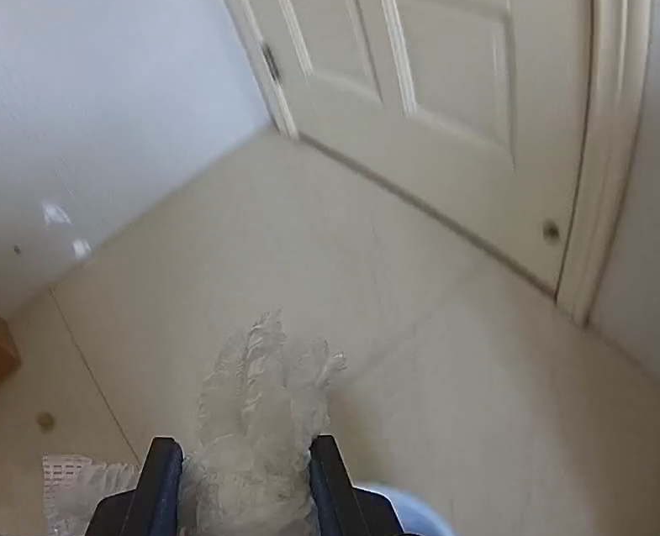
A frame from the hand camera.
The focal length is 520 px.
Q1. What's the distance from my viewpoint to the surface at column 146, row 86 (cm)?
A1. about 122.8 cm

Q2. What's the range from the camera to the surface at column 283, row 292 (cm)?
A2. about 112.8 cm

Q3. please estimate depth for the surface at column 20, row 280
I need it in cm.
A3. about 123.4 cm

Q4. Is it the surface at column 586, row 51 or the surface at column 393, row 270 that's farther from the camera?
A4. the surface at column 393, row 270

